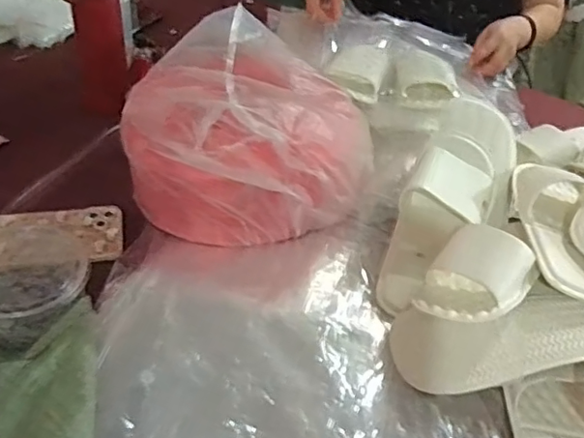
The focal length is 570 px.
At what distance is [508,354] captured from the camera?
22.64 inches

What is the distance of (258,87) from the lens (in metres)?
0.66

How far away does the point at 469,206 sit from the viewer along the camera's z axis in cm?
68.1

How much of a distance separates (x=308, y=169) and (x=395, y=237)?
17.0 cm

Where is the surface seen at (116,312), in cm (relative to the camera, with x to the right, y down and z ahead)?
(-17.8, 9.6, 59.7)

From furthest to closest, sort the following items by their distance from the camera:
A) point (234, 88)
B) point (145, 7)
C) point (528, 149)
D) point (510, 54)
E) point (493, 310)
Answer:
point (145, 7) → point (510, 54) → point (528, 149) → point (234, 88) → point (493, 310)

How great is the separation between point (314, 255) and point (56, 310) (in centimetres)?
28.7

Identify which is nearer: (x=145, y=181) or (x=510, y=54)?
(x=145, y=181)

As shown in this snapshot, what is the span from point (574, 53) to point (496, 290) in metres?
0.97

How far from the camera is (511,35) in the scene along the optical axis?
3.184ft

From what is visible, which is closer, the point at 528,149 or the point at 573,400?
the point at 573,400

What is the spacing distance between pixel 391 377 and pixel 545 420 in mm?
166

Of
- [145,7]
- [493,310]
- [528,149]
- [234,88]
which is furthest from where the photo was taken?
[145,7]

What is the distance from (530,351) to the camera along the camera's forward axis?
573 millimetres

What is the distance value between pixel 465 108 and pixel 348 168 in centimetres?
22.7

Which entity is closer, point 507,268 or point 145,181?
point 507,268

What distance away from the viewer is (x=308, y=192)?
59.1 centimetres

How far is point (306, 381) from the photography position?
0.58m

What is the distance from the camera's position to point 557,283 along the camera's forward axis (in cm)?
59.4

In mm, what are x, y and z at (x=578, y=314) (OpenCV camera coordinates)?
(306, 101, 586)

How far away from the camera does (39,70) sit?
0.86 metres

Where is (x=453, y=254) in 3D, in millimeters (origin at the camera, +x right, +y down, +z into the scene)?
(184, 40, 625)

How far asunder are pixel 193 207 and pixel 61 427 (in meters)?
0.27
